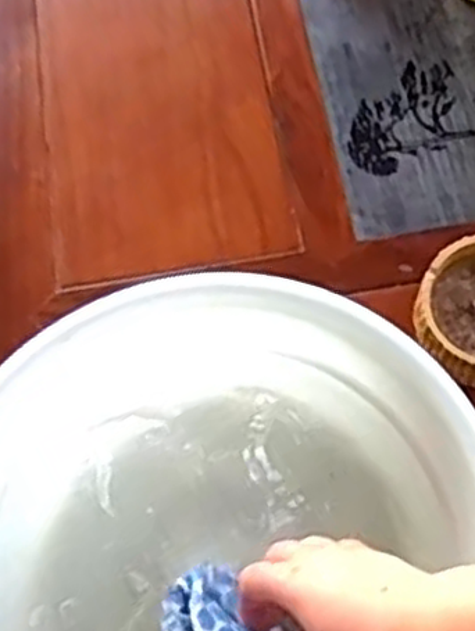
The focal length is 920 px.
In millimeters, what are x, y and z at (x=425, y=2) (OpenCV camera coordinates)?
(193, -322, 908)

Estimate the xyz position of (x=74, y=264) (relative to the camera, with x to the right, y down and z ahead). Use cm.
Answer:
(-14.2, -4.6, 80.7)

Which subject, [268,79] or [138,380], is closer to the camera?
[138,380]

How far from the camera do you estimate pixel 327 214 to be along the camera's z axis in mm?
815

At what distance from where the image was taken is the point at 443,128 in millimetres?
855

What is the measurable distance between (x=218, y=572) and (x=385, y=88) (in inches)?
19.23

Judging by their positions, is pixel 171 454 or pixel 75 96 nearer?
pixel 171 454

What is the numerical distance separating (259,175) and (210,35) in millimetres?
168

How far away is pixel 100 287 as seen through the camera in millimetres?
804

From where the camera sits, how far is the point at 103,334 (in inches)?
24.91

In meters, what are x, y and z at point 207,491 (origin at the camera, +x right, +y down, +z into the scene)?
(-0.020, 0.121, 0.648)

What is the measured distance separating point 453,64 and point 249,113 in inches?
8.27

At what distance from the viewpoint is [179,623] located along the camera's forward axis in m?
0.563

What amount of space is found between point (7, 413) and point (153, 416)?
98 mm

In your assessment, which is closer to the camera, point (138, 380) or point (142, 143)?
point (138, 380)

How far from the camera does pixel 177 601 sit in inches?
22.65

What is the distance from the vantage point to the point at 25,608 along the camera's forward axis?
2.053 ft

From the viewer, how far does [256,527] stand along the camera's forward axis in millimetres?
644

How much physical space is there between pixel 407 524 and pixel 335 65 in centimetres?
46.1

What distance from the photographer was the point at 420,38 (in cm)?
89.1

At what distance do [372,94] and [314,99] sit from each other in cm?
5.8
